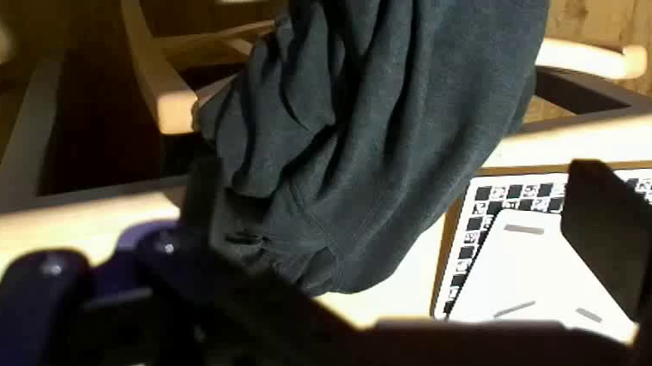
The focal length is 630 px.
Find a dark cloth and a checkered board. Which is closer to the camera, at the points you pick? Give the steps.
Dark cloth: pixel (359, 121), depth ≈ 42.7 cm
Checkered board: pixel (527, 192), depth ≈ 71.1 cm
Compare the depths: 42.7 < 71.1
Answer: dark cloth
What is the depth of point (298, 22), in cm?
45.8
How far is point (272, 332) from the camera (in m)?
0.09
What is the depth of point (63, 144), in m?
0.95
